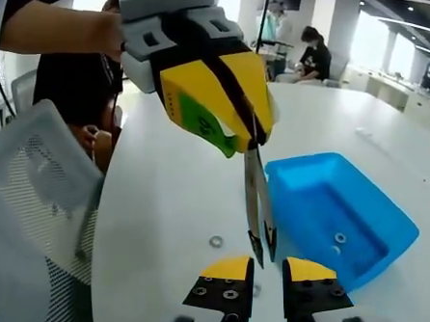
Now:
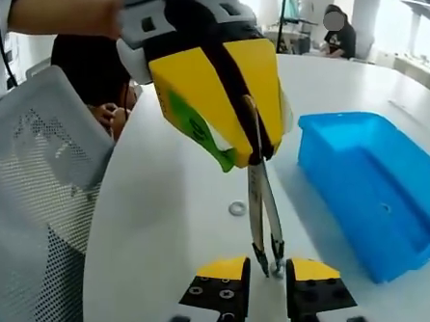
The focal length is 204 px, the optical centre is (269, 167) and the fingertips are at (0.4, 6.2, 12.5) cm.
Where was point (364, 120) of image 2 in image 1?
[325, 160]
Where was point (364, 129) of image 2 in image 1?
[325, 168]
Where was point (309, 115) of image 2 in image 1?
[274, 161]
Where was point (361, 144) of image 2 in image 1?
[322, 179]
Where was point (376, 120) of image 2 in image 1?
[336, 158]
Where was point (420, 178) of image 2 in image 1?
[373, 210]
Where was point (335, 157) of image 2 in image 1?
[297, 196]
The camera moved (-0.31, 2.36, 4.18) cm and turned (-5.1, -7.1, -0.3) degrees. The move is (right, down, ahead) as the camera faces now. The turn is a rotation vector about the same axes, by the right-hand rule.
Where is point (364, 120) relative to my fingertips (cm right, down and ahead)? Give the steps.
Same point in image 1: (325, 160)
Lens distortion: too large to triangulate
Depth ≈ 22.9 cm
Right of the camera ≈ 11.8 cm
Down from the camera ≈ -5.7 cm
From the fingertips = (right, down, depth) - fingertips = (11.8, -5.7, 22.9) - (0.4, 6.2, 12.5) = (11.4, -11.9, 10.4) cm
Would the fingertips close on that exact spot? no
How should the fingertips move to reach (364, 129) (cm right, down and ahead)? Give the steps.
Same point in image 1: (325, 168)
Lens distortion: too large to triangulate
Depth ≈ 23.6 cm
Right of the camera ≈ 12.1 cm
Down from the camera ≈ -4.7 cm
From the fingertips = (right, down, depth) - fingertips = (12.1, -4.7, 23.6) - (0.4, 6.2, 12.5) = (11.7, -10.9, 11.1) cm
Would the fingertips close on that exact spot? no
